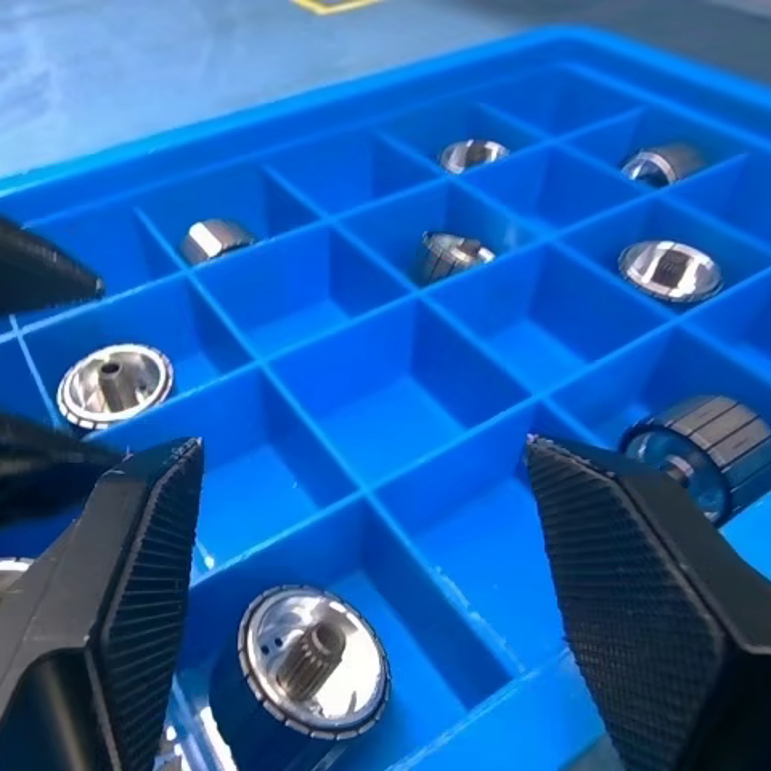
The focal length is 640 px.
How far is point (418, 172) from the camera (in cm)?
24.5
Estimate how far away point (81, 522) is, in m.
0.073
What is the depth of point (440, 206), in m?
0.237
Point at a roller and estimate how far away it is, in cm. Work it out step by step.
Location: (315, 659)
Endpoints: (211, 678), (389, 678)
Span in pixels = 389 - 211 = 178 px
Physical span ≈ 3.7 cm
Distance from the camera = focal length × physical span / span in pixels = 640 × 3.7 / 178 = 13.3 cm
